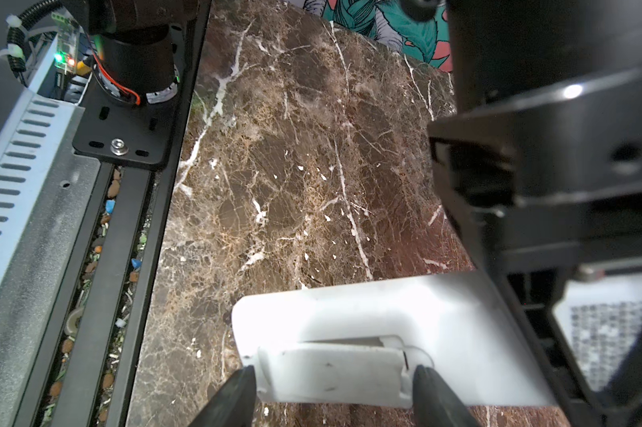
Which direction should the black rail at x=122, y=271 be pushed, away from the camera or toward the camera, so it ends up the same distance from the lens as the printed label at x=607, y=330?
toward the camera
To start with the leftmost of the two items in the image, which should the arm pick up, the printed label at x=607, y=330 or the black rail at x=122, y=271?
the black rail
If the gripper visits the printed label at x=607, y=330 and then comes home, is the homeward part of the trip rightward as seen from the wrist camera?
no
Which direction should the printed label at x=607, y=330 be pushed, away from the camera or toward the camera, so it ends up the same distance from the lens as the black rail at x=122, y=271?
away from the camera
